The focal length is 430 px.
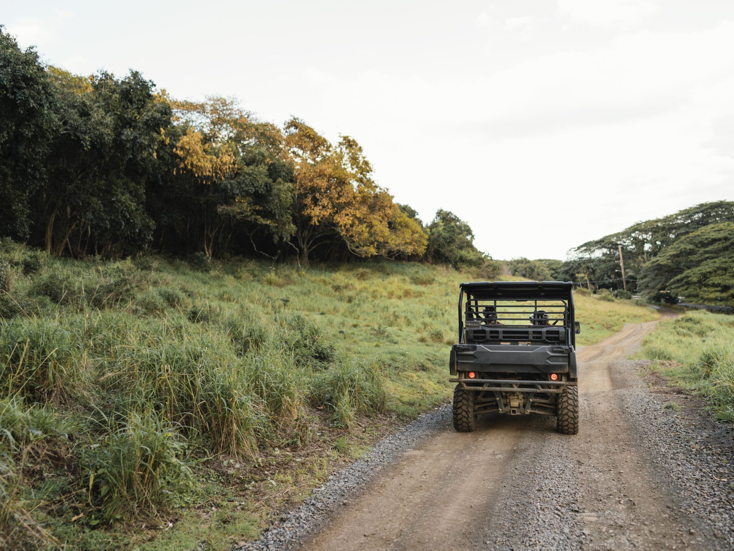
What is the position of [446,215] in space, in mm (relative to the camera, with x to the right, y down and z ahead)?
(10425, -7771, 54967)

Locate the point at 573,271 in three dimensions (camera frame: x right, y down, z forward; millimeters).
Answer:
(35714, -749, 72260)

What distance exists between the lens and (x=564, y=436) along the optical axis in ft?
21.1

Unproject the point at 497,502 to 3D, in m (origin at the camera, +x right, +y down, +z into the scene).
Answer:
(1.34, 2.32, 4.33)

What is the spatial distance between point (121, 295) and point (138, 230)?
9.26m

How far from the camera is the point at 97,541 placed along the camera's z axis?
3.33 metres

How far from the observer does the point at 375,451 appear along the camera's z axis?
5934 millimetres

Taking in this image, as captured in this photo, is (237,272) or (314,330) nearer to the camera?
(314,330)

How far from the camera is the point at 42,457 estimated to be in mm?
3721

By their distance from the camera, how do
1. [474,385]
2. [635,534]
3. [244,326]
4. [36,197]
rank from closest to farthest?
1. [635,534]
2. [474,385]
3. [244,326]
4. [36,197]

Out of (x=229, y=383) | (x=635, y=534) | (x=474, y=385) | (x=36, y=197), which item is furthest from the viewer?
(x=36, y=197)

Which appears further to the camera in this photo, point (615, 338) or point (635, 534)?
point (615, 338)

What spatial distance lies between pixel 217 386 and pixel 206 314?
5.34m

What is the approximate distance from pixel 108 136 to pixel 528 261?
243 feet

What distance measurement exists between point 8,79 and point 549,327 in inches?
522

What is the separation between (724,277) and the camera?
3797 centimetres

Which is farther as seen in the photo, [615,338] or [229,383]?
[615,338]

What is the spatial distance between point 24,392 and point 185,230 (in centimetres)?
2202

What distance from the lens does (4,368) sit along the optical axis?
177 inches

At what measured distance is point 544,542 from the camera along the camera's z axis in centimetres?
356

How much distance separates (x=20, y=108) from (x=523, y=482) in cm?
1383

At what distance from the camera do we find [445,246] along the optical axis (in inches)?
1706

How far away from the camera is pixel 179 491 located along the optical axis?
416 centimetres
